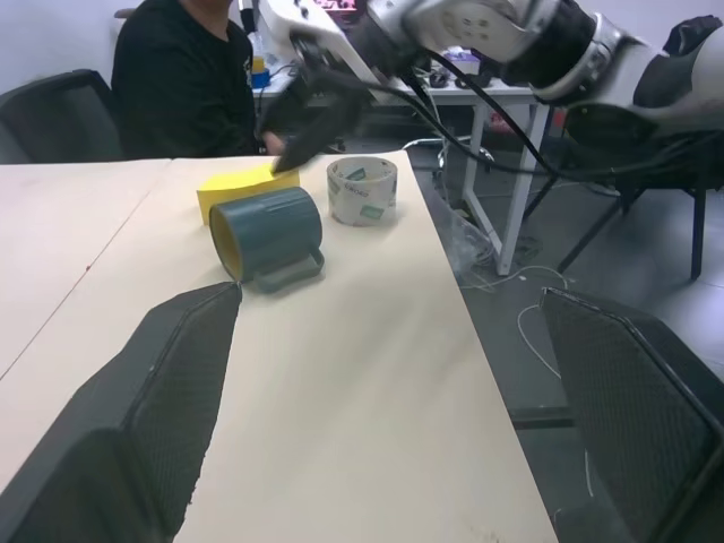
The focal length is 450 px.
Prompt: Next: point [247, 246] or point [217, 321], which is closer to the camera? Reply in plain English.
Response: It's point [217, 321].

Prompt: Measure the straight-line distance from point [404, 322] to the tape roll at pixel [363, 190]. Answer in centimetres. Round it. Reply in plain English.
Response: I get 20 cm.

Prompt: Please tell me the depth of point [444, 376] as seen from the camera. Answer in centimetres. Round it. Reply in plain English.
Response: I'd estimate 37 cm.

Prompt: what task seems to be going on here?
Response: a robot arm seems to be reaching over a table to handle the small objects on it.

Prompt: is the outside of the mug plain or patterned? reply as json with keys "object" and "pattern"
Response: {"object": "mug", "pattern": "plain"}

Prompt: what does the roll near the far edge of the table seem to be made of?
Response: it looks like clear plastic tape wound around a core with printing on it.

Prompt: Can you see whether the tape roll at pixel [363, 190] or point [114, 363] is farther from the camera? Reply in plain English.
Response: I'd go with the tape roll at pixel [363, 190].

